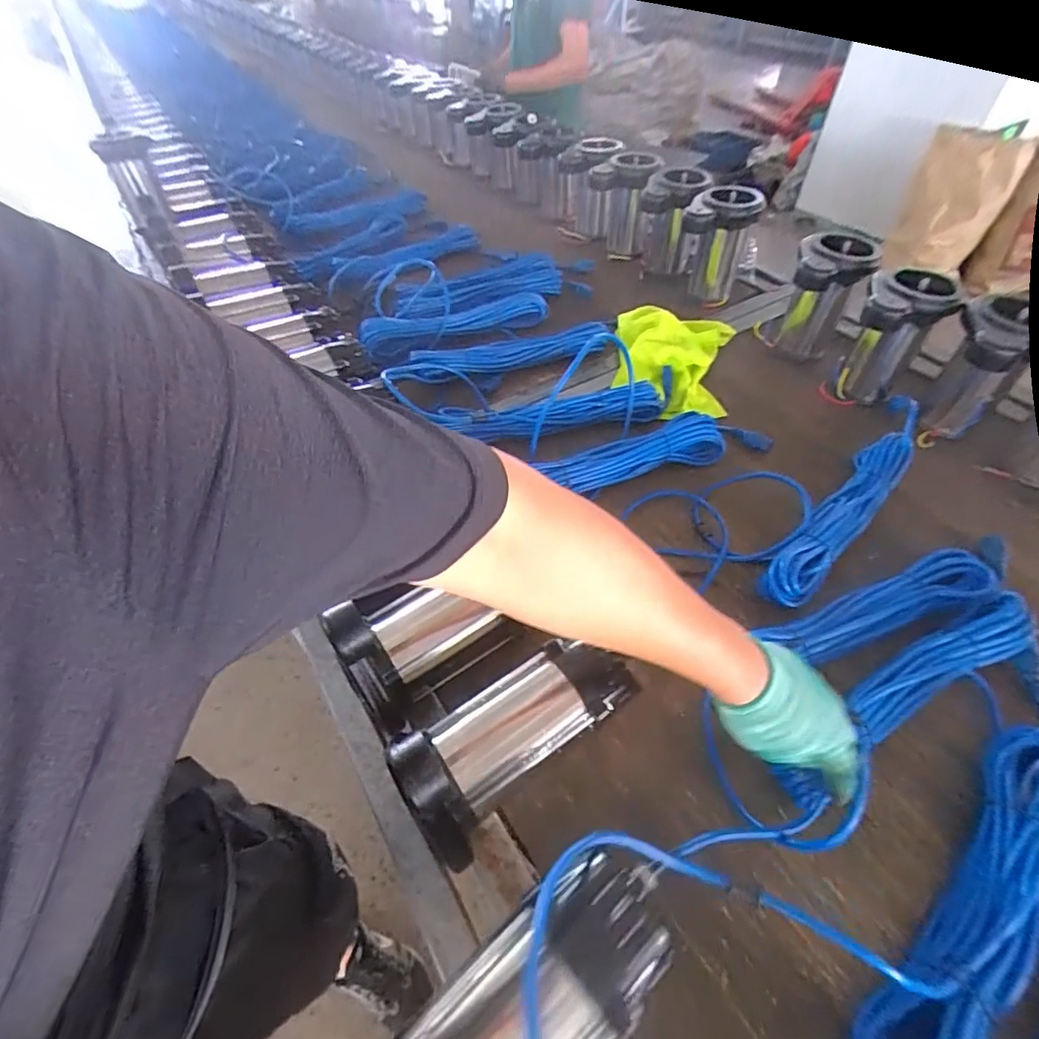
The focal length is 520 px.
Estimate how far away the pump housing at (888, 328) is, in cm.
80.4
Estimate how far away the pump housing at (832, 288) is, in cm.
87.7
